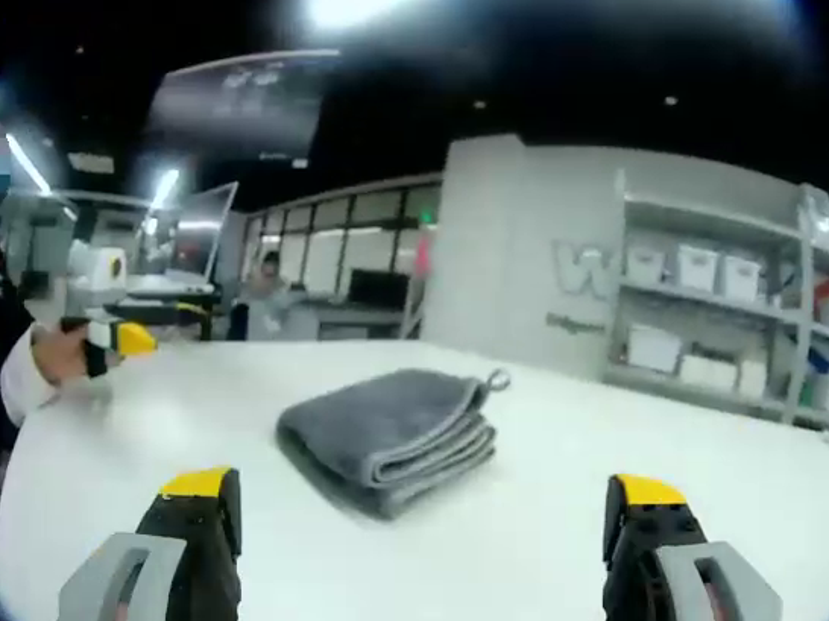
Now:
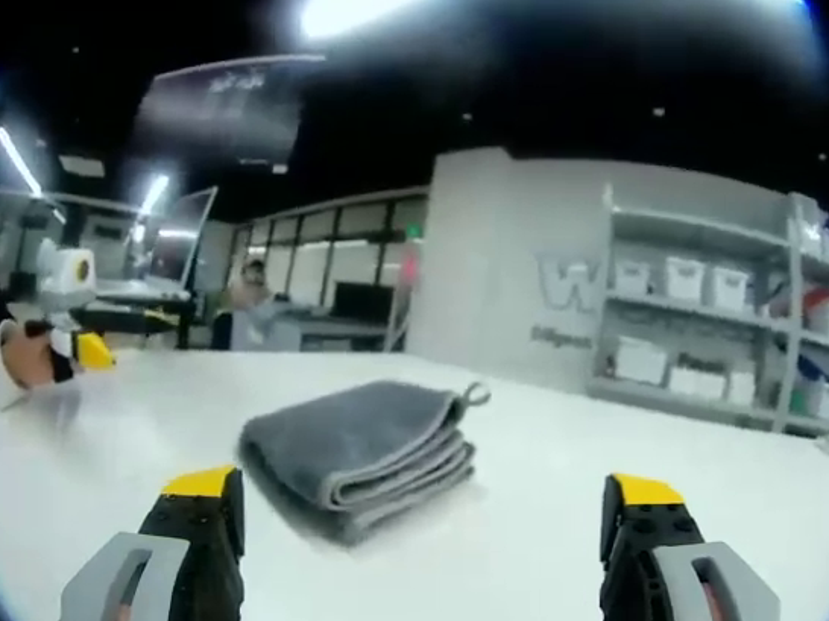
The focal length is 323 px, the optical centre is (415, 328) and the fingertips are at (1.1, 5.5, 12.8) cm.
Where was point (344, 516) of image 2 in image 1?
[382, 493]
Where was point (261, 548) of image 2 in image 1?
[298, 527]
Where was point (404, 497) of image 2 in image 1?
[435, 475]
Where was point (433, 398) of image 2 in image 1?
[458, 384]
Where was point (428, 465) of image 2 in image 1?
[455, 446]
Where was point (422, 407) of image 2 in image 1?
[448, 393]
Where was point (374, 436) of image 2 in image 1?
[405, 420]
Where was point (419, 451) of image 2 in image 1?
[447, 434]
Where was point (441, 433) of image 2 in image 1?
[465, 417]
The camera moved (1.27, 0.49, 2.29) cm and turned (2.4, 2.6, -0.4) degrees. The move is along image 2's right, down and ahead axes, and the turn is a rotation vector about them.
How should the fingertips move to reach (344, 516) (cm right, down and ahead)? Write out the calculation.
In image 1: (382, 493)
Lens distortion: too large to triangulate
Depth ≈ 18.7 cm
Right of the camera ≈ -4.8 cm
Down from the camera ≈ 12.7 cm
Offset = (right, down, depth) - fingertips = (-4.8, 12.7, 18.7) - (1.1, 5.5, 12.8) = (-5.9, 7.2, 5.9) cm
Would closing now pinch that exact spot? no
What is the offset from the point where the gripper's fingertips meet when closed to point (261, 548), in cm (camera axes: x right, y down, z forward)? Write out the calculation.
In image 1: (298, 527)
Lens distortion: too large to triangulate
Depth ≈ 15.6 cm
Right of the camera ≈ -10.0 cm
Down from the camera ≈ 14.4 cm
Offset = (right, down, depth) - fingertips = (-10.0, 14.4, 15.6) - (1.1, 5.5, 12.8) = (-11.1, 8.9, 2.8) cm
Would closing now pinch that exact spot? no
